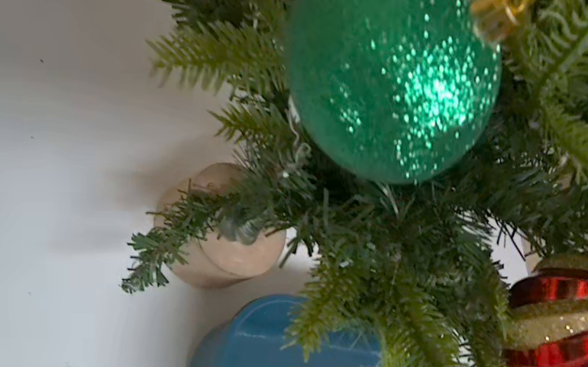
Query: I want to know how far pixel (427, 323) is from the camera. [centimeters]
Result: 17.6 centimeters
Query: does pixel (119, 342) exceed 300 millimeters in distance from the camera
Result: yes
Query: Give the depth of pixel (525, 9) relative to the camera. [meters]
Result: 0.110 meters
